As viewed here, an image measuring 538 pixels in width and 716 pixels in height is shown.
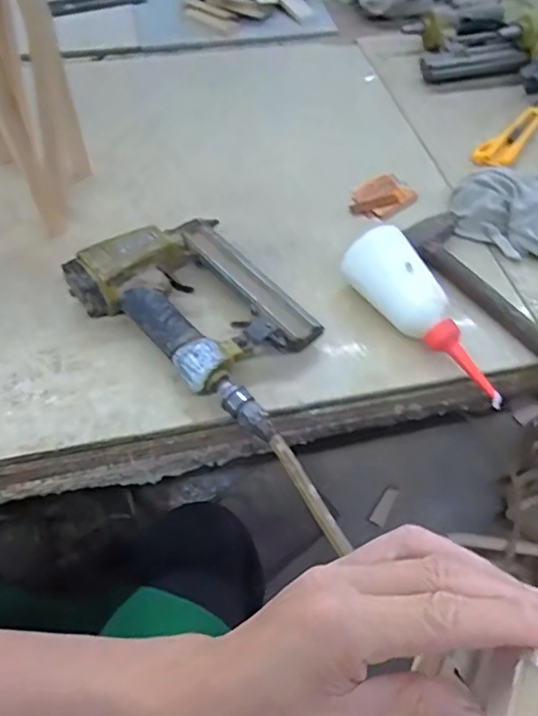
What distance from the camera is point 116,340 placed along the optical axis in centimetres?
50.4

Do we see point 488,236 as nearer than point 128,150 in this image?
Yes

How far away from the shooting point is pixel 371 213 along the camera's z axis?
0.603 meters

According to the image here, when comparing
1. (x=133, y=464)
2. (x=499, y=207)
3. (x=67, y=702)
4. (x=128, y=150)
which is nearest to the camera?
(x=67, y=702)

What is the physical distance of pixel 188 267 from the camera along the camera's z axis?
54.8 cm

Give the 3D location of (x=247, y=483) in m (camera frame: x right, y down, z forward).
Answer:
(-0.043, 0.249, 1.120)

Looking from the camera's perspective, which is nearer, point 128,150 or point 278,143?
point 128,150

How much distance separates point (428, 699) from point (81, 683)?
0.141 meters

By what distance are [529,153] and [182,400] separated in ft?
1.694

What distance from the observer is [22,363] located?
48.9 cm

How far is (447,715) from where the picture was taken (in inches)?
8.19

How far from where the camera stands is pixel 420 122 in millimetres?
744

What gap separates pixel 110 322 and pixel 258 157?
0.396 metres

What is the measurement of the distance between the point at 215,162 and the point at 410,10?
415mm

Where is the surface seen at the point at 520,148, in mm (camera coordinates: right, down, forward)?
(301, -251, 676)

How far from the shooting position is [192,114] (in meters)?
0.733

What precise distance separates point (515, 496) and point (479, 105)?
2.488 ft

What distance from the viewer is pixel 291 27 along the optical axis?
2.712 ft

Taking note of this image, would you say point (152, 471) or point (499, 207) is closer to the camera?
point (152, 471)

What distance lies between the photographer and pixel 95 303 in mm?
491

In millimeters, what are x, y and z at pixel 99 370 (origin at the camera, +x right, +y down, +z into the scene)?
(-147, 11, 489)

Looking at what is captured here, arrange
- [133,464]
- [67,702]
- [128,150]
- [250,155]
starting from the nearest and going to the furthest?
1. [67,702]
2. [133,464]
3. [128,150]
4. [250,155]

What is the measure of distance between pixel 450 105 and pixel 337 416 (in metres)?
0.505
